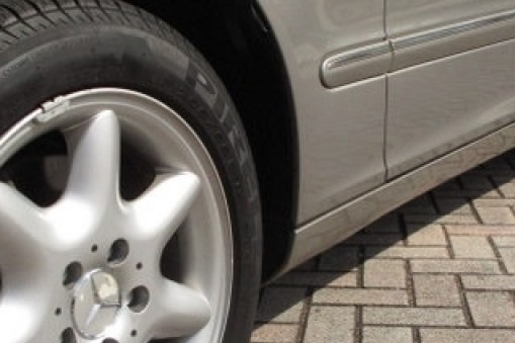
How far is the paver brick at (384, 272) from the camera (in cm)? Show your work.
Opposite edges: (363, 274), (405, 274)
Actual size ≈ 12.9 cm
Size in pixels = 405 − 363 = 42 px
Focal length ≈ 960 px
Distance from the camera = focal length × actual size ÷ size in pixels = 960 × 12.9 ÷ 42 = 294.9 cm
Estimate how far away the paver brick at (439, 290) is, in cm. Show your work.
Opposite edges: (413, 290), (458, 290)
Actual size ≈ 13.1 cm
Size in pixels = 458 − 413 = 45 px
Distance from the camera = focal length × actual size ÷ size in pixels = 960 × 13.1 ÷ 45 = 279.5 cm
